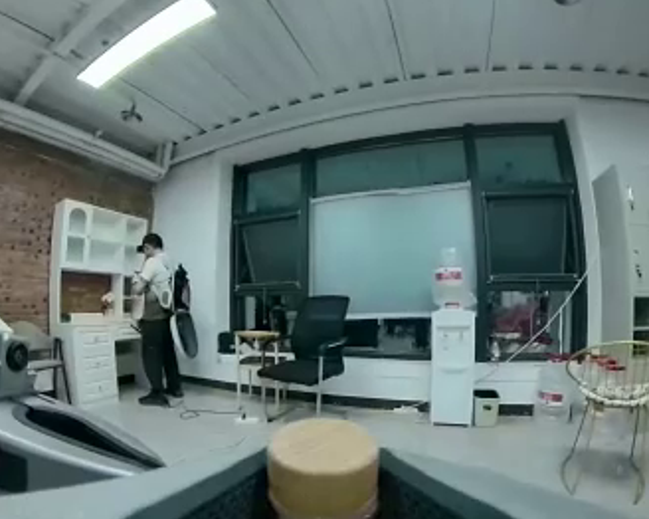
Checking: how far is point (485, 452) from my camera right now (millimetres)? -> 1443 millimetres
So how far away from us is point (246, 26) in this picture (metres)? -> 1.962 metres
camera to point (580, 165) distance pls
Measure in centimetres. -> 212.3 centimetres
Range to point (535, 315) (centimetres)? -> 232.3 centimetres
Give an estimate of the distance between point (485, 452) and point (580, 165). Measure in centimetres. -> 244.4 centimetres
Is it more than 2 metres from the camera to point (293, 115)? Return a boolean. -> true
